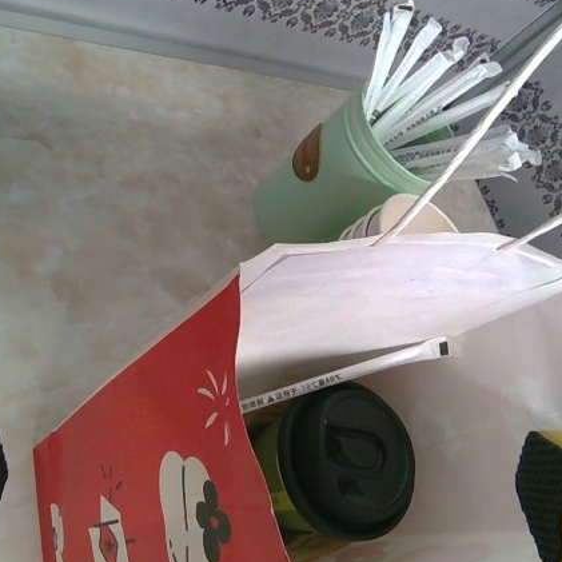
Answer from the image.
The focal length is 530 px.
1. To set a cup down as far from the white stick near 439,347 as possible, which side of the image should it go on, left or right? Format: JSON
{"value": "left"}
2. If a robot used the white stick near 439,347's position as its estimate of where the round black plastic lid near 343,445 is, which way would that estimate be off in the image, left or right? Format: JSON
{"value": "right"}
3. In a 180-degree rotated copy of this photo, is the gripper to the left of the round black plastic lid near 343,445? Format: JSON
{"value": "no"}
